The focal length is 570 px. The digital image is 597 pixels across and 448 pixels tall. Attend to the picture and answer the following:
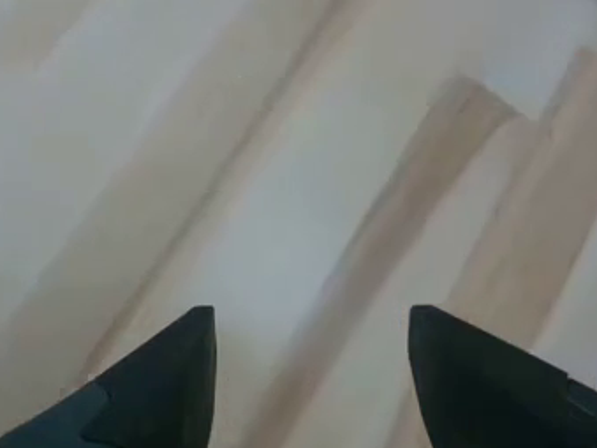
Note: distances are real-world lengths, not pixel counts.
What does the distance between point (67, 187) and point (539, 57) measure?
204 millimetres

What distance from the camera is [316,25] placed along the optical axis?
0.755 feet

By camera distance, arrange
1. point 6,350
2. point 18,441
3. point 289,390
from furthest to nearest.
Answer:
1. point 289,390
2. point 6,350
3. point 18,441

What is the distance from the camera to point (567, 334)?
0.236 m

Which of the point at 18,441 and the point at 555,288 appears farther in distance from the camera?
the point at 555,288

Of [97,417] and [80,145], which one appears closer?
[97,417]

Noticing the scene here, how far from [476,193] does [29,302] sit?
0.571 ft

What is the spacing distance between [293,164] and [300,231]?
26mm

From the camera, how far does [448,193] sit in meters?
0.232

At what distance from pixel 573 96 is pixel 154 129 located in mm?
181

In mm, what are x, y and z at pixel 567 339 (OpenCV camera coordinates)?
(108, 47, 235)

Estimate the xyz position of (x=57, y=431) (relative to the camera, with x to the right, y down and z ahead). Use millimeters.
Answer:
(-26, 22, 59)

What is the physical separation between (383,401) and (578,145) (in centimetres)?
13.9

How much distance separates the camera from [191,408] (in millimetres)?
82

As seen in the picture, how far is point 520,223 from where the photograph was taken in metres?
0.239

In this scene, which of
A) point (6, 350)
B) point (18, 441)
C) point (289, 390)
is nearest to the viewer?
point (18, 441)

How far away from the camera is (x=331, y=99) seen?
22.6cm

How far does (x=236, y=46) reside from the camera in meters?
0.220

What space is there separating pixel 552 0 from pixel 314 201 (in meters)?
0.148

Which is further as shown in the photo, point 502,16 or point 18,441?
point 502,16

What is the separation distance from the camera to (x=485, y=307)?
0.228 metres

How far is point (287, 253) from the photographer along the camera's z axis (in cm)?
21.1

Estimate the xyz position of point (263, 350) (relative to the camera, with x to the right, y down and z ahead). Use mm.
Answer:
(-13, 45, 203)
